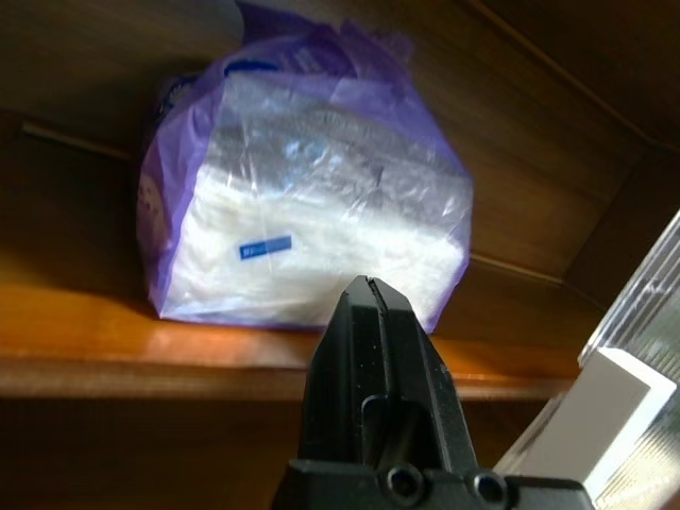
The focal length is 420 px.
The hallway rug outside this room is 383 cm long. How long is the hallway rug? The hallway rug is 383 cm long.
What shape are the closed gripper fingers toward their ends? Tapered to a point
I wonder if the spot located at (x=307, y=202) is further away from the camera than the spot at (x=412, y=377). yes
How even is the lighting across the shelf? Uneven, with bright and shadowed areas
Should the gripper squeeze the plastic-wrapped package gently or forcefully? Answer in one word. Gently
